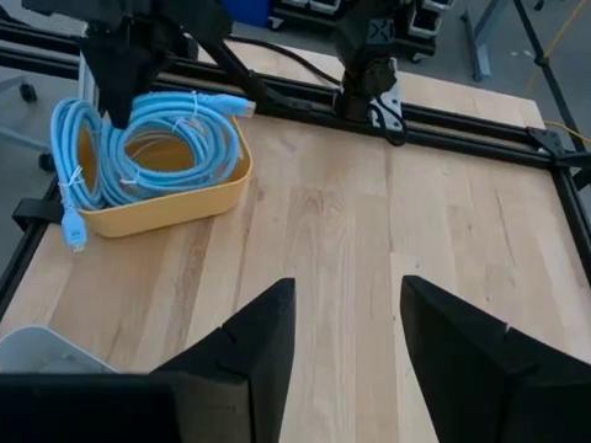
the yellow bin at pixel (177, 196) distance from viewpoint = 44.2 cm.
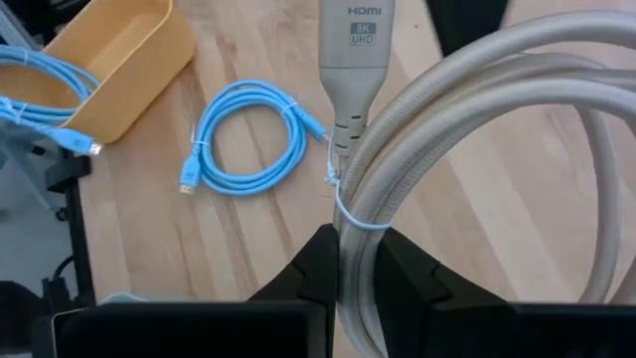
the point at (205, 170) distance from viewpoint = 35.9 cm.
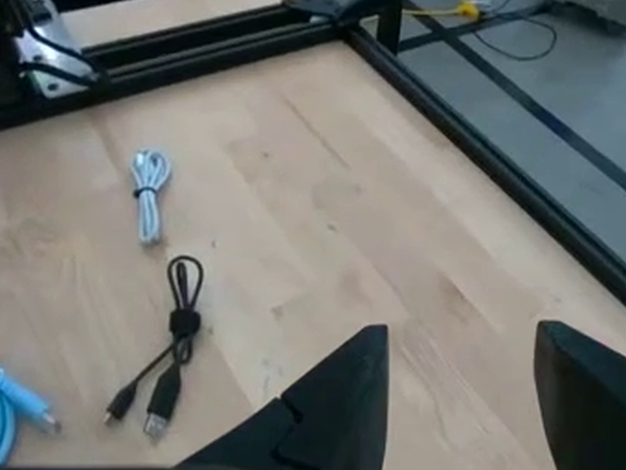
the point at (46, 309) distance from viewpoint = 47.0 cm.
